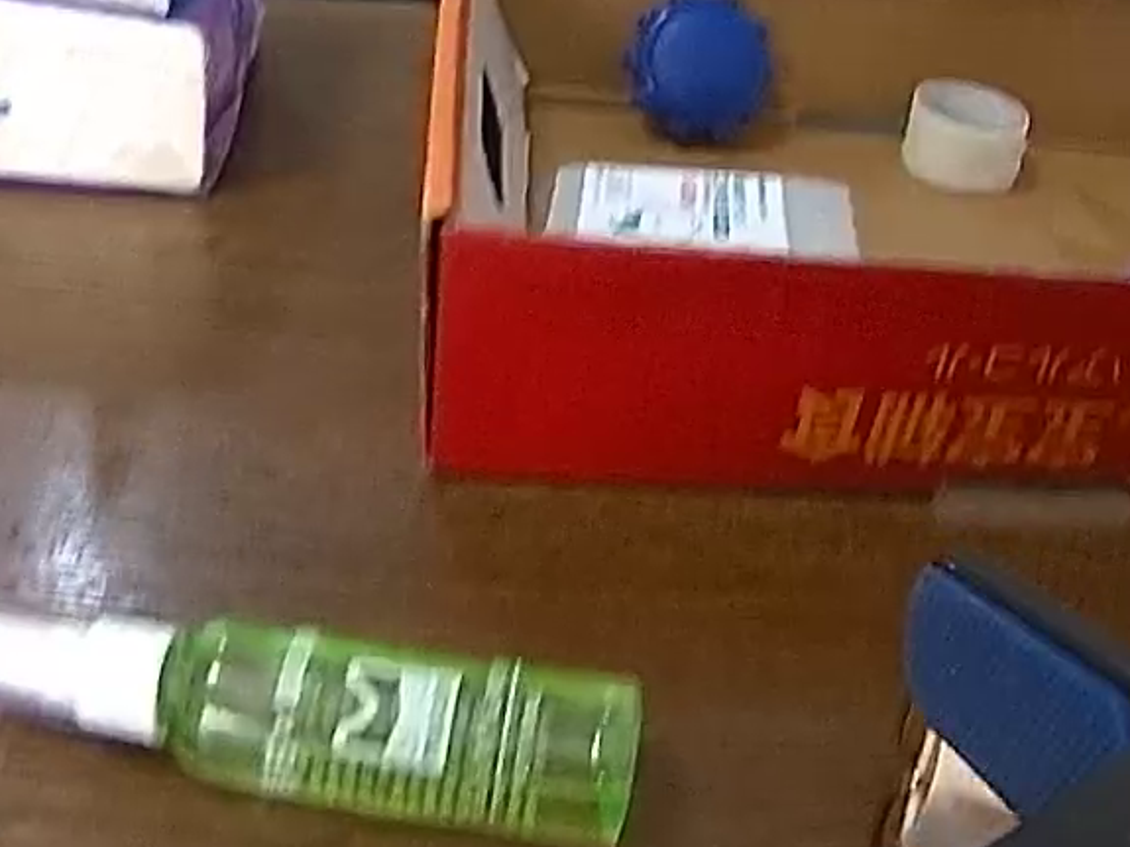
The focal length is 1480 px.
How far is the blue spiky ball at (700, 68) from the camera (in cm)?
52.6
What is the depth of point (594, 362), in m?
0.337
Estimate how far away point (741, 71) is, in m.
0.510
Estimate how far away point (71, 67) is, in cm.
45.2
